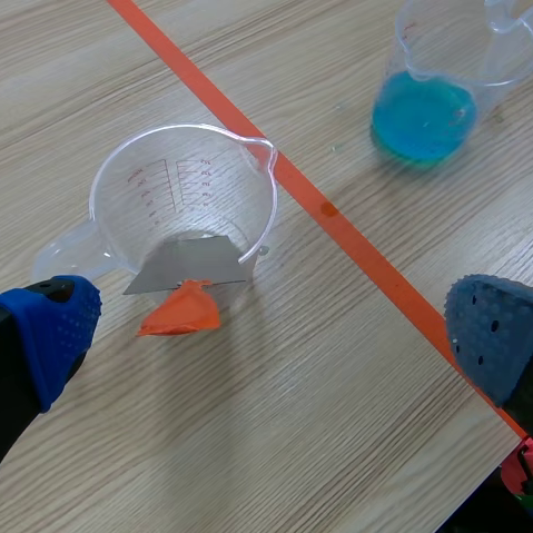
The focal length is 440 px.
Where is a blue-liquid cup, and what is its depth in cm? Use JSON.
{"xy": [463, 52], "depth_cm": 32.6}
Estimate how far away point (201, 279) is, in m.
0.207
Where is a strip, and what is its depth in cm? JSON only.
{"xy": [384, 275], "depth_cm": 29.9}
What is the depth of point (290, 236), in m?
0.310
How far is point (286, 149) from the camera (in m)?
0.344
